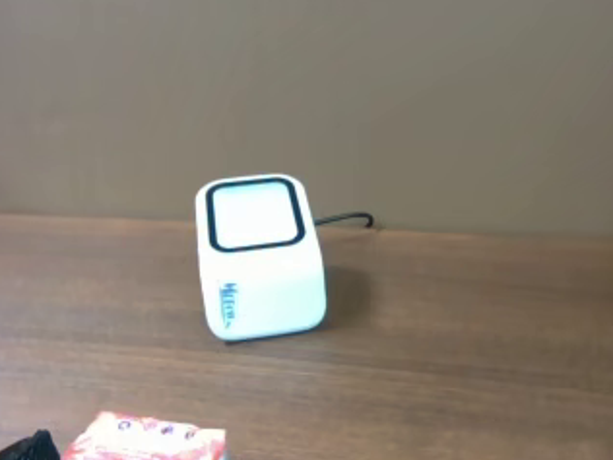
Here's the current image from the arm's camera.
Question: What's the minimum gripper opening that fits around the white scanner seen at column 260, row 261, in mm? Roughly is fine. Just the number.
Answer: 89

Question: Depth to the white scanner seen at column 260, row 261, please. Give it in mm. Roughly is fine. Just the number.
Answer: 466

